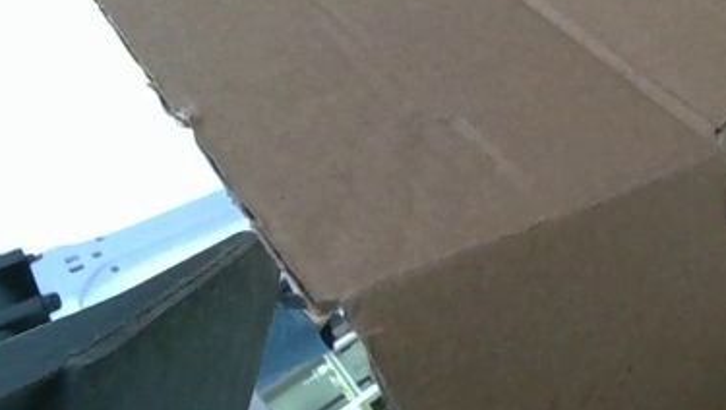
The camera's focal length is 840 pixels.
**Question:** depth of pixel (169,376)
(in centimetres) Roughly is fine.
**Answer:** 11

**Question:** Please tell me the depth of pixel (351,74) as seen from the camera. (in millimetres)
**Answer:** 119

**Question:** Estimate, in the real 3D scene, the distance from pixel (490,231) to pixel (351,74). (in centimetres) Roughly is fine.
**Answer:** 3

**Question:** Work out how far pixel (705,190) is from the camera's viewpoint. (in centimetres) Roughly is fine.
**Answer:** 10

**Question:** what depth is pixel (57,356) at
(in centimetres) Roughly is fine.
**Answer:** 10

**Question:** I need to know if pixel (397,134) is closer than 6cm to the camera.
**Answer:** no

